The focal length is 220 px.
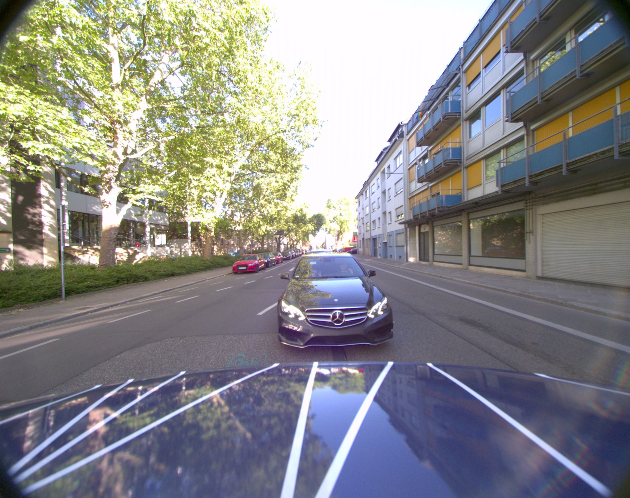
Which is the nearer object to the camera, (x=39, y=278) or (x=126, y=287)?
(x=39, y=278)

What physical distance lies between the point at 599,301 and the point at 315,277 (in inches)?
305

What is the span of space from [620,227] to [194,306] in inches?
513

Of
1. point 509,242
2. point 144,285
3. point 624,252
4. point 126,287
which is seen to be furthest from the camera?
point 509,242

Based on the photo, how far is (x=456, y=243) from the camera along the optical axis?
55.1 ft

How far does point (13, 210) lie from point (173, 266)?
827cm

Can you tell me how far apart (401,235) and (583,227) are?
16.0 metres

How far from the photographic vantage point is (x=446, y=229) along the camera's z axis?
16793 mm

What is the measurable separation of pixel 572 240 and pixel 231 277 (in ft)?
55.4

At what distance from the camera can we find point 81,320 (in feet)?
20.4

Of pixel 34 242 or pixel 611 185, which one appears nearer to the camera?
pixel 611 185

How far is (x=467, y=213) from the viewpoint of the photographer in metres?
12.8

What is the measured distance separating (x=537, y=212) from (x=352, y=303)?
10096mm

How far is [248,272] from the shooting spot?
15781 millimetres

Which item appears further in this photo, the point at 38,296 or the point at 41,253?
the point at 41,253

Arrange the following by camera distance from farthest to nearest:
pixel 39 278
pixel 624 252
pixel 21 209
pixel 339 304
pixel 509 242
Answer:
pixel 509 242
pixel 21 209
pixel 39 278
pixel 624 252
pixel 339 304

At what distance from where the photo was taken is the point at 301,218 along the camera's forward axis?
120ft

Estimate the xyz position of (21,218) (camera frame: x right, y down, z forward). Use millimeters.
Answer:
(-16675, -1838, 12521)

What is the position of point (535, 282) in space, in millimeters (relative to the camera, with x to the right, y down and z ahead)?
(8786, 1250, 8880)

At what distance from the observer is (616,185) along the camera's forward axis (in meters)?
6.46

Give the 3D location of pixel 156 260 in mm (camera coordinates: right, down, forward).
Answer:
(-10343, 554, 14334)

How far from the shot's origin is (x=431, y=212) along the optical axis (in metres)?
14.1

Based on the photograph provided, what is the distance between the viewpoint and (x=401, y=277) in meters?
12.4
